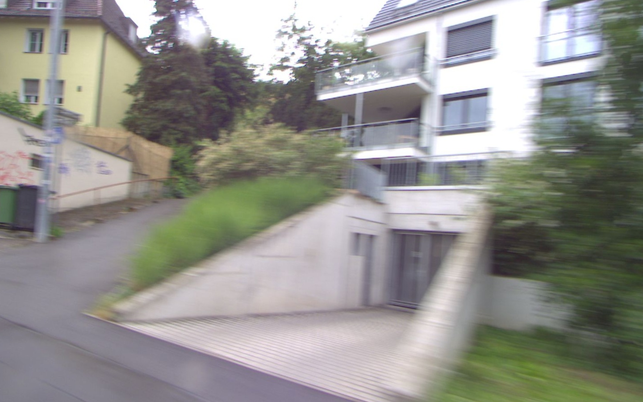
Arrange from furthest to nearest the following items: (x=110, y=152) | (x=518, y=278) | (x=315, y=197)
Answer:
(x=110, y=152) > (x=315, y=197) > (x=518, y=278)

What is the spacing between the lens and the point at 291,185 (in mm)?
10219

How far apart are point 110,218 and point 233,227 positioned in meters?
7.00

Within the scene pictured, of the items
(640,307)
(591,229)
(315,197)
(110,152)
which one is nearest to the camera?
(640,307)

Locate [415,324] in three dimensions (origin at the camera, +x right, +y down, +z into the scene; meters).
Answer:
(2.18, 2.78, 10.37)

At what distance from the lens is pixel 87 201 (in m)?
14.4

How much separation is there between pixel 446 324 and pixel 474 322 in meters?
2.36

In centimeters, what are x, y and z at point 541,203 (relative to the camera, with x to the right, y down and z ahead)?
(382, 5, 809)

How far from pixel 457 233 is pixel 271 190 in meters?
6.08

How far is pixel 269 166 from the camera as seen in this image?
446 inches

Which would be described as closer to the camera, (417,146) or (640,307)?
(640,307)

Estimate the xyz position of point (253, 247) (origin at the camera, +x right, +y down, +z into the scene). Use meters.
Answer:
(-1.22, 0.80, 7.71)

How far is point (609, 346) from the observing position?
5.99 metres

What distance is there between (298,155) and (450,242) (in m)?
5.26

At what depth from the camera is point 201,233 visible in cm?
742

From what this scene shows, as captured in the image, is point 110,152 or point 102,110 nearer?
point 110,152

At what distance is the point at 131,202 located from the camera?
1394cm

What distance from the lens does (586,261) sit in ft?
21.5

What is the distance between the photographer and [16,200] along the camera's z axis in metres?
9.70

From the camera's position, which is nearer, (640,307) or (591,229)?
(640,307)

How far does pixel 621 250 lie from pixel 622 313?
827mm

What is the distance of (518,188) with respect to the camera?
8.54 metres

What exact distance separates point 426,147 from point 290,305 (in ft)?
41.7
